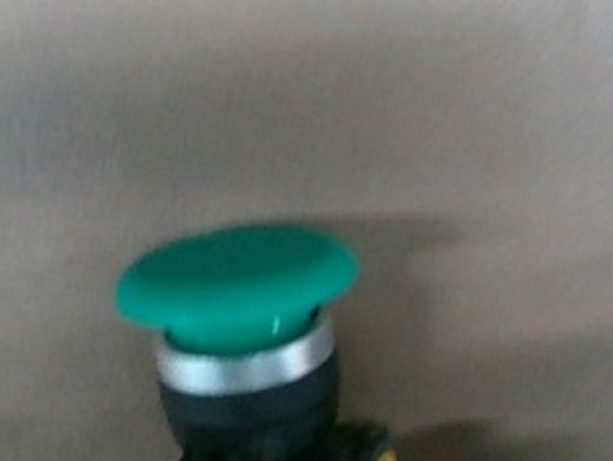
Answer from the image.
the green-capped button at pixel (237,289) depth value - 14.9cm
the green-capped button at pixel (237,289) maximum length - 3.8cm
